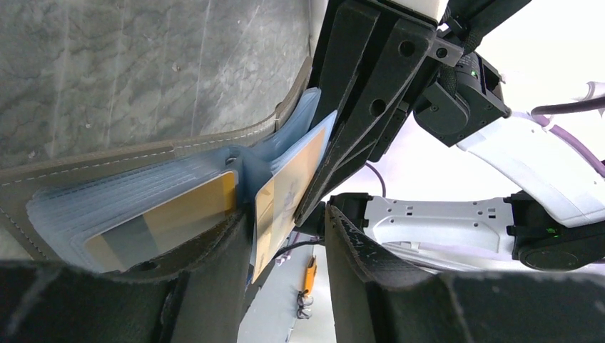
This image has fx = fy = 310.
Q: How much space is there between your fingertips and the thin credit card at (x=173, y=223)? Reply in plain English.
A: The thin credit card at (x=173, y=223) lies roughly 5.2 cm from the fingertips.
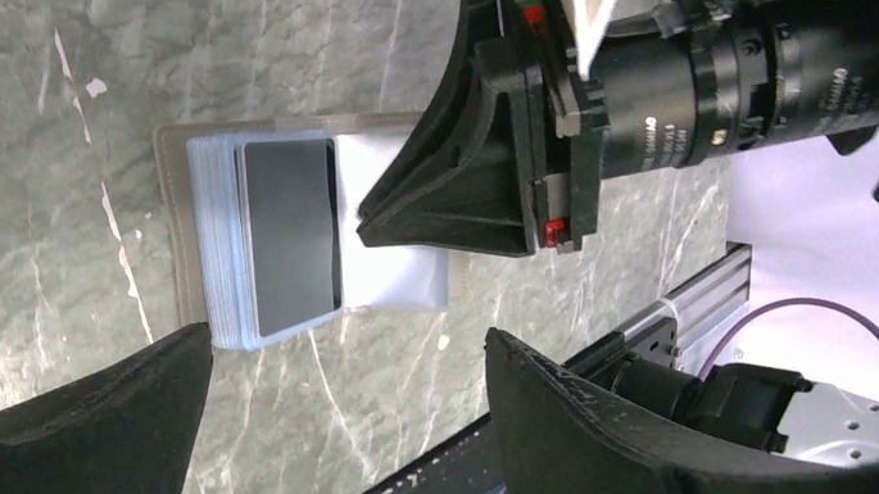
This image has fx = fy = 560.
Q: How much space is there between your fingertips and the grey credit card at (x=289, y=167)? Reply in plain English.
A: The grey credit card at (x=289, y=167) lies roughly 12.1 cm from the fingertips.
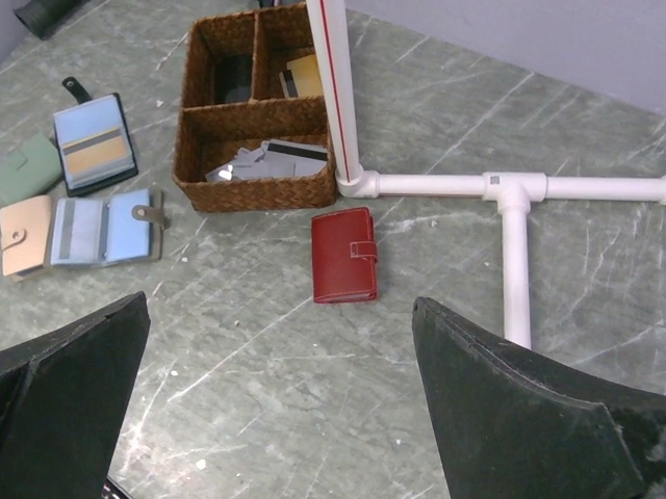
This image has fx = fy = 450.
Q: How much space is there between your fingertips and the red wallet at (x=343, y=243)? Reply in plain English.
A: The red wallet at (x=343, y=243) lies roughly 38.3 cm from the fingertips.
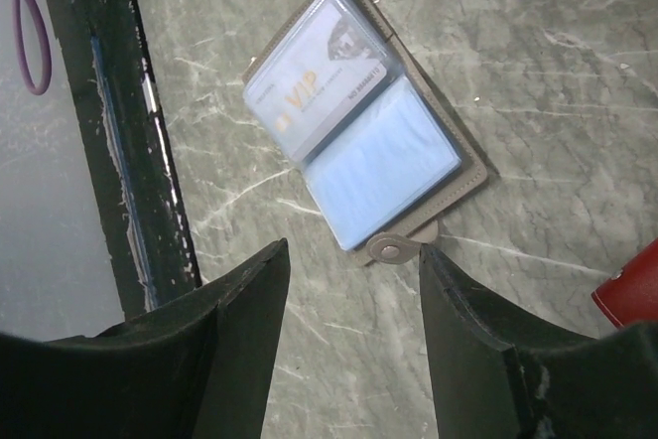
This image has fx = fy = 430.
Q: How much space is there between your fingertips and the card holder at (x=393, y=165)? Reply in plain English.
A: The card holder at (x=393, y=165) lies roughly 10.5 cm from the fingertips.
